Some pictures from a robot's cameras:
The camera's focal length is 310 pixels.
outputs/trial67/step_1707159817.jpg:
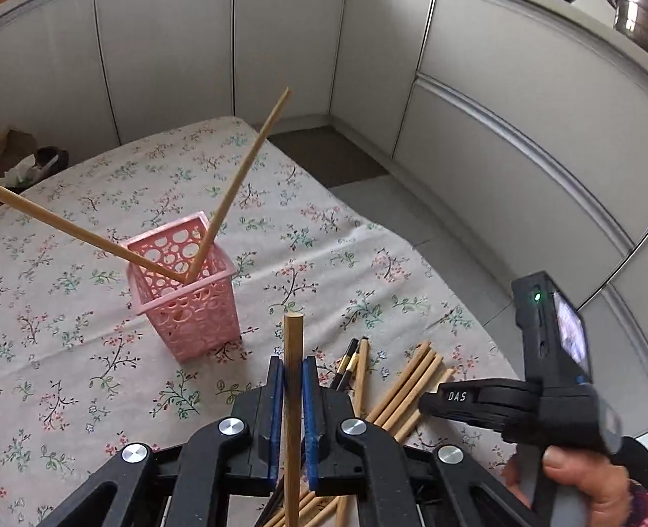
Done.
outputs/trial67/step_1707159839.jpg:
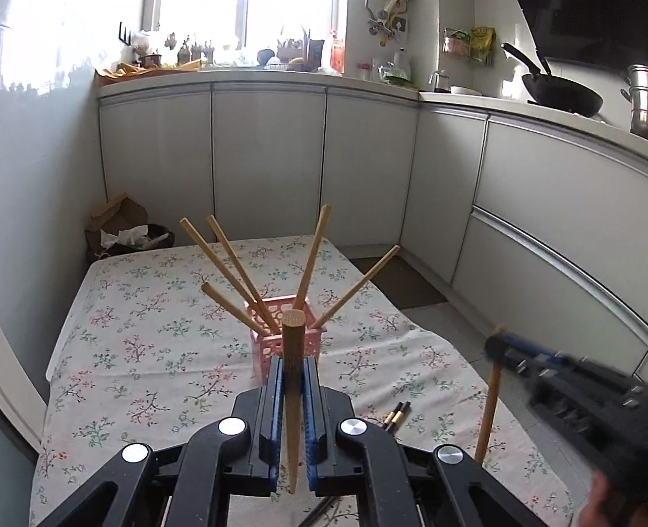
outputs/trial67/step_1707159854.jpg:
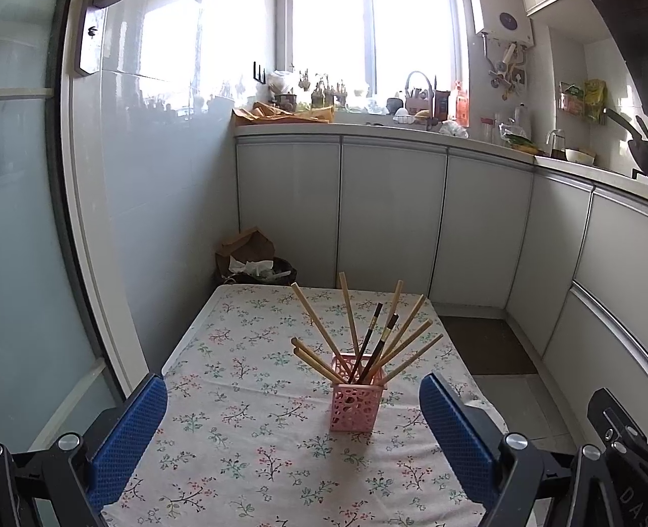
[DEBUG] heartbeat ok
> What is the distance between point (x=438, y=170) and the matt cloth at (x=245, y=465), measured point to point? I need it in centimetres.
108.2
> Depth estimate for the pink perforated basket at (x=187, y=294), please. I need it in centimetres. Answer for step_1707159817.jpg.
19.2
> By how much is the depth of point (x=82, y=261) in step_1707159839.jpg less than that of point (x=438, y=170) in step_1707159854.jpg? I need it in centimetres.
39.8
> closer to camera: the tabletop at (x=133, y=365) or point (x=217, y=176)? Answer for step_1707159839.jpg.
tabletop at (x=133, y=365)
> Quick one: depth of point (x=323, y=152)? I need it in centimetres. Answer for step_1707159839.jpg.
108.5
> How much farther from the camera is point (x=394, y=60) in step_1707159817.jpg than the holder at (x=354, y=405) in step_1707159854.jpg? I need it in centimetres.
39.2
